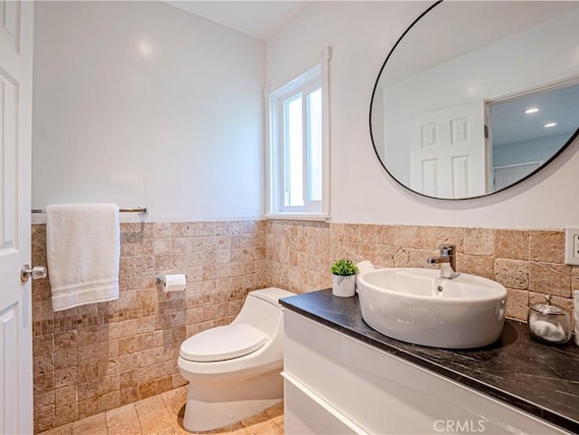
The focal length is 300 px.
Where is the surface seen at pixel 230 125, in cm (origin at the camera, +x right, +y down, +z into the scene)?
(-42, -65, 213)

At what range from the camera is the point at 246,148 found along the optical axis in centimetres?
222

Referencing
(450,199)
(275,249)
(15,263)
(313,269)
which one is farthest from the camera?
(275,249)

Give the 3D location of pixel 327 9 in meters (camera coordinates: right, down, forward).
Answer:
(0.22, -1.20, 1.76)

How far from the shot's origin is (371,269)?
1416 millimetres

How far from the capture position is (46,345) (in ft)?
5.06

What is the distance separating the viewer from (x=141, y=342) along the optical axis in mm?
1804

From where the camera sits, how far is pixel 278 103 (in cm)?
229

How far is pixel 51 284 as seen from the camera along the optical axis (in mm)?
1474

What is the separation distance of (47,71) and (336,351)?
194 centimetres

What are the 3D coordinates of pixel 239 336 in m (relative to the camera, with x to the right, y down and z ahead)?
(-0.28, 0.66, 1.69)

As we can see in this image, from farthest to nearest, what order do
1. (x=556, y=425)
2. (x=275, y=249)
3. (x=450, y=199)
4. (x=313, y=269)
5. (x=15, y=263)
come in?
(x=275, y=249), (x=313, y=269), (x=450, y=199), (x=15, y=263), (x=556, y=425)

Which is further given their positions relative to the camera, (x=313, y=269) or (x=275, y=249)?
(x=275, y=249)

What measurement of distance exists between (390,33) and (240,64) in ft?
3.76

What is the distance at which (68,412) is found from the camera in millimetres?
1602

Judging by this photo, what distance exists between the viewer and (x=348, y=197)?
5.36 ft

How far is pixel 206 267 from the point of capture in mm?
2011

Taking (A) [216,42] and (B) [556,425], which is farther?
(A) [216,42]

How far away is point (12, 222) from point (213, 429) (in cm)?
132

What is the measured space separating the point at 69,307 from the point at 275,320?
3.45ft

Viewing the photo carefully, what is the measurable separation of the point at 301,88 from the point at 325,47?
1.16 feet

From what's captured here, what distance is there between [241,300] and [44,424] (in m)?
1.20

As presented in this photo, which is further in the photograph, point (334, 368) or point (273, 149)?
point (273, 149)
